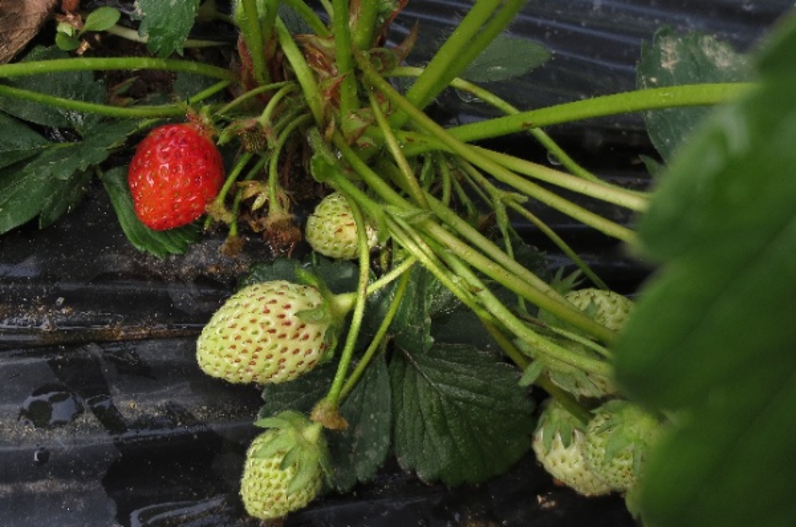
the strawberry stem at [354, 316] measured length (inches):
2.4
width of the unripe green strawberry at [265, 333] (inches):
1.2
object width the green stalk at [604, 109] (inches):
0.2
width of the red ripe strawberry at [174, 175] in scene (inches):
1.2
